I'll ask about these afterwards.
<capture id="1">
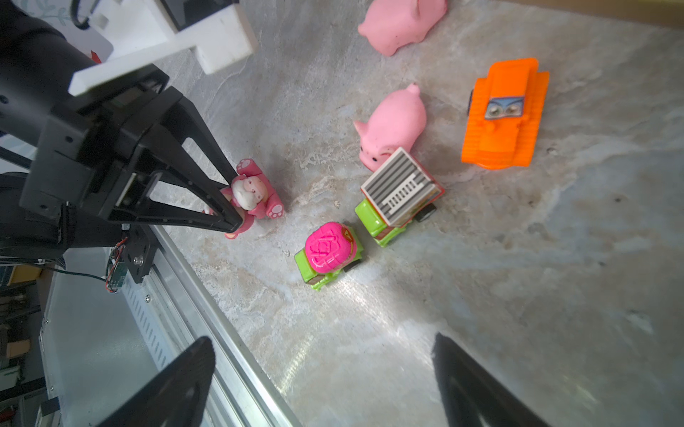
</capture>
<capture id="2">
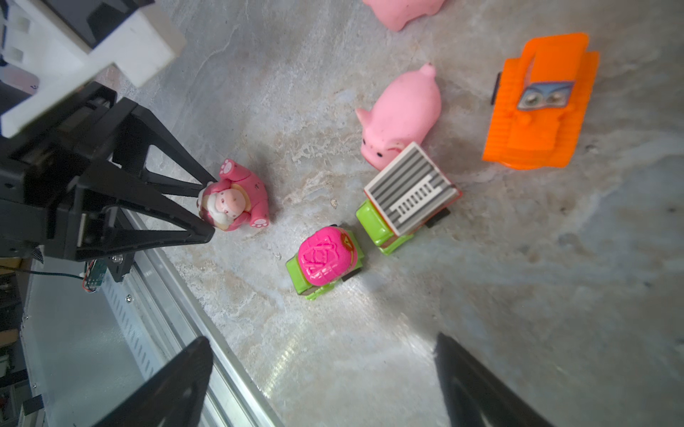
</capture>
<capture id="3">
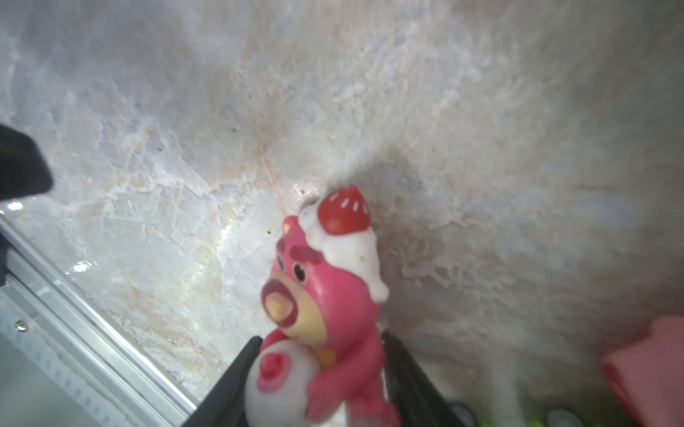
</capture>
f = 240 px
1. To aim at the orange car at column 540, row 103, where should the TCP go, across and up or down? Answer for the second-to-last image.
right by 7.9 cm; up by 8.2 cm
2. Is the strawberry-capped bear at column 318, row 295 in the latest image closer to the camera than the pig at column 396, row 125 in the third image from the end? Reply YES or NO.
YES
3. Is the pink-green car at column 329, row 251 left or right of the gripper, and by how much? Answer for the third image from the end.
right by 0.4 cm
